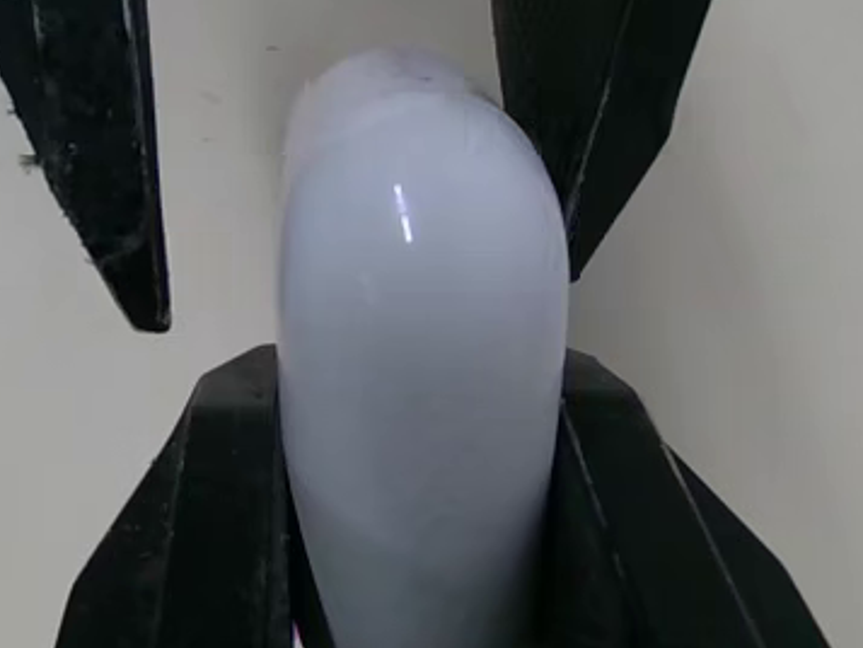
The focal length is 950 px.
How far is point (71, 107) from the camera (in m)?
0.070
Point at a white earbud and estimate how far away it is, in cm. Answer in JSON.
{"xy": [424, 245], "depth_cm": 6.1}
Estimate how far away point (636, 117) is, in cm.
7.5
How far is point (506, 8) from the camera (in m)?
0.086
